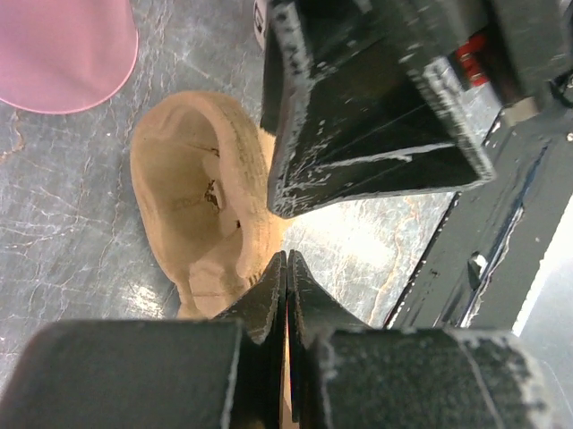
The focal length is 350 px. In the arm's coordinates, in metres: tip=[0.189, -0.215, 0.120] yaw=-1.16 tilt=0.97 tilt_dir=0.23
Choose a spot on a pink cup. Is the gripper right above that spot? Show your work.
Pink cup: pixel (68, 51)
Spot straight below the gripper: (250, 251)
Offset right in the picture ≈ -0.099 m
Offset up in the picture ≈ 0.102 m
Picture right, in the arm's axes = (cos(yaw), sin(yaw)) = (cos(-1.16), sin(-1.16)) = (0.399, -0.917)
Picture up, in the arm's axes = (-sin(yaw), cos(yaw)) = (0.917, 0.399)
Move = offset right * picture right + offset up * picture up = -0.099 * (0.399, -0.917) + 0.102 * (0.917, 0.399) = (0.054, 0.131) m
New position = tip + move = (0.189, -0.215) + (0.054, 0.131) = (0.243, -0.084) m
Length of the move = sqrt(0.054^2 + 0.131^2) = 0.142 m
Lined up (within 0.02 m)? 0.142 >= 0.02, so no
